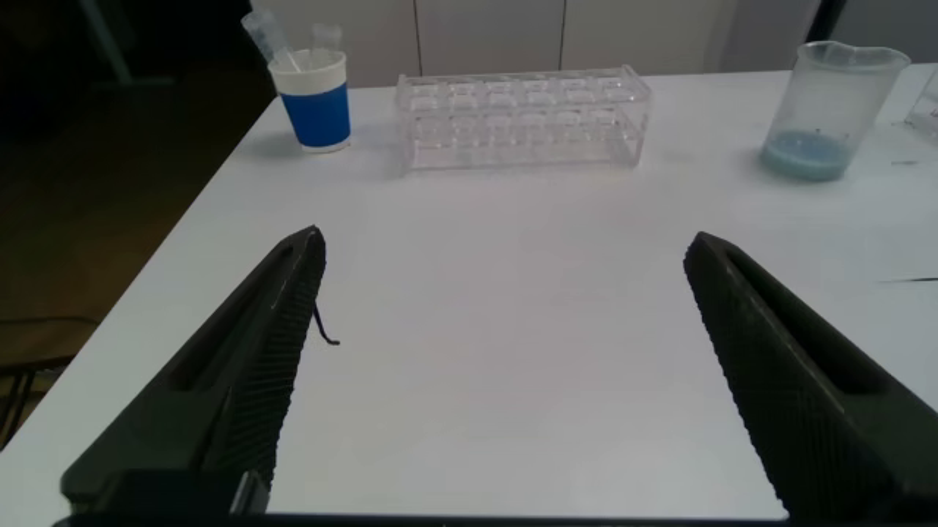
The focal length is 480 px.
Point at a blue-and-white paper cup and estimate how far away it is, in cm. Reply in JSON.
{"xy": [314, 90], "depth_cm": 47.0}
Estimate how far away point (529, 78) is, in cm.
48.2
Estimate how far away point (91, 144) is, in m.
2.34
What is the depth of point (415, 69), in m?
1.31
